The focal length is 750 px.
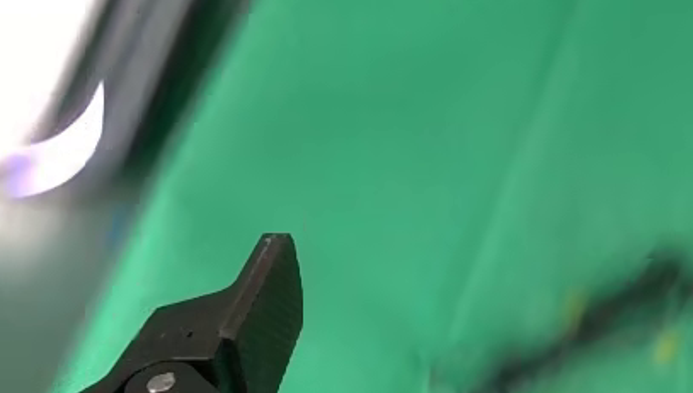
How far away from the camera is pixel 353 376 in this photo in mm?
371

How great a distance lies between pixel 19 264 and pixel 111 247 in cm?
4.1

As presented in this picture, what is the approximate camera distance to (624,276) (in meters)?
0.375

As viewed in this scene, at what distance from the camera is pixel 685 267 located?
1.230 ft

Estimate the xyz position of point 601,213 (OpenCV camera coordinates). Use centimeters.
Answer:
(13.5, 0.9, 37.7)

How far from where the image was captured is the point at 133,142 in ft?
1.262

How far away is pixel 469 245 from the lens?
0.376 metres

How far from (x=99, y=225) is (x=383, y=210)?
13.6 centimetres

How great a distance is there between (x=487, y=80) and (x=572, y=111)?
48 mm

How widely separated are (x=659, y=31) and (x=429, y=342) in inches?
8.23

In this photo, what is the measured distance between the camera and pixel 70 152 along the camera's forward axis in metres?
0.384

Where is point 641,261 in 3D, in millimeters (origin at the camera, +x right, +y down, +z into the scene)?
(157, 35, 375)

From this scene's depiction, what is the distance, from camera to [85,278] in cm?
38.3

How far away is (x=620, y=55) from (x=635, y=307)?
13.6cm

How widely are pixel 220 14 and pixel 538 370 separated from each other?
9.48 inches

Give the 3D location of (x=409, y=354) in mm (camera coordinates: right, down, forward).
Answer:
(32, 80, 372)

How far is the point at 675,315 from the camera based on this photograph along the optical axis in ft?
1.223

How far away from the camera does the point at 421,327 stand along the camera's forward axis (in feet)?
1.223
